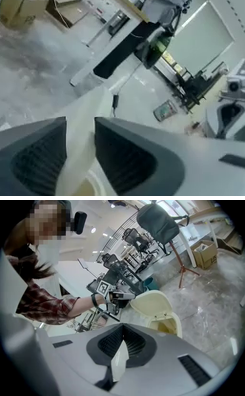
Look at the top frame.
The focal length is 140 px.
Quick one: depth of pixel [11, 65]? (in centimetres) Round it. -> 73 cm
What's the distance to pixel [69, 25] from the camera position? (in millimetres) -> 1621 mm
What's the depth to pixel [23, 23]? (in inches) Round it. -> 38 in
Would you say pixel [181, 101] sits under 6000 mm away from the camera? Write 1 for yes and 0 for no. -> 1
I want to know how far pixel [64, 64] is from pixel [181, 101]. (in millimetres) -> 3735 mm
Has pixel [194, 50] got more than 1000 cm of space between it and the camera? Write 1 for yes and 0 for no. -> 0
